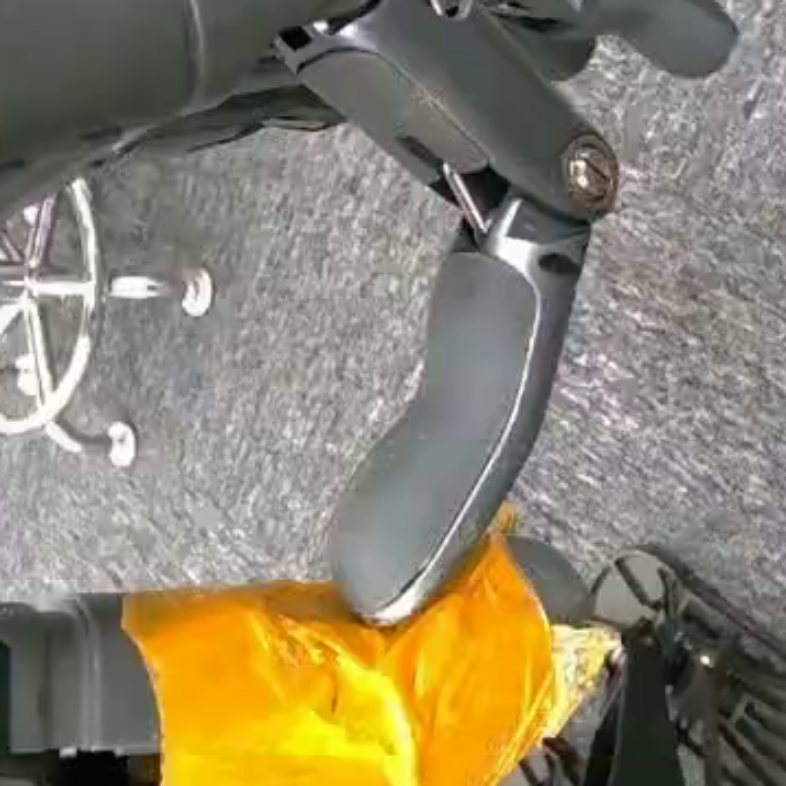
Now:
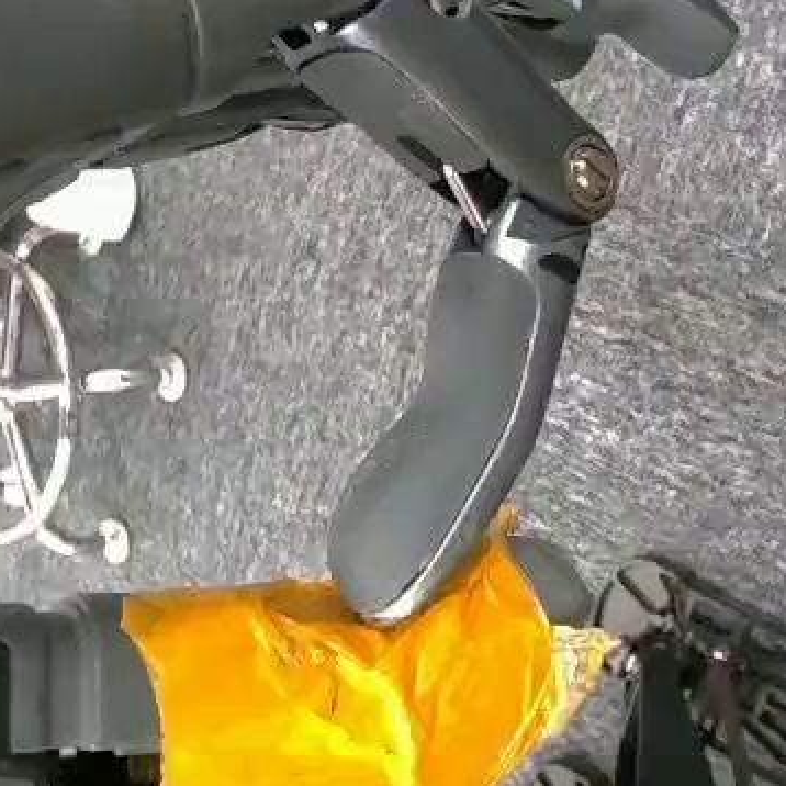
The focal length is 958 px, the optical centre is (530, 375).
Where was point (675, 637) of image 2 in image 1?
[664, 634]
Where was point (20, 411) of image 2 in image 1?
[44, 304]
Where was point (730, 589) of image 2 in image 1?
[725, 593]
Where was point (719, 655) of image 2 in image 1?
[706, 660]
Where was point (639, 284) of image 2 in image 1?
[682, 275]
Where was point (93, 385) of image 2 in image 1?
[118, 289]
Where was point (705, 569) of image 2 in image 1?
[704, 570]
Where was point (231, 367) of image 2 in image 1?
[258, 292]
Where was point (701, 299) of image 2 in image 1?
[742, 301]
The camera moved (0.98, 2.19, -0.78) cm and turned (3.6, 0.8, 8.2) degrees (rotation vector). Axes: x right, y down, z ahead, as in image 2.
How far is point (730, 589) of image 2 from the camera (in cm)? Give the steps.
Same point in image 1: (725, 593)
Lens distortion: small
With the camera's turn undone = (725, 593) rotated by (-3.6, -0.8, -8.2) degrees = (748, 627)
Shift in y = 627 - 589 = 38 px
Pixels from centre = 627 - 375 = 252 px
Depth = (focal length * move down - pixels from centre * move ahead) / shift = (958 * 2.19 - 252 * (-0.78)) / 38 = (2098.02 - (-196.56)) / 38 = 2294.58 / 38 = 60.4 cm
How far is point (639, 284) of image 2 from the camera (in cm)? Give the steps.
Same point in image 1: (682, 275)
Lens distortion: small
With the camera's turn undone = (682, 275) rotated by (-3.6, -0.8, -8.2) degrees = (656, 316)
Shift in y = 316 - 284 = 32 px
Pixels from centre = 316 - 375 = -59 px
Depth = (focal length * move down - pixels from centre * move ahead) / shift = (958 * 2.19 - (-59) * (-0.78)) / 32 = (2098.02 - 46.02) / 32 = 2052 / 32 = 64.1 cm
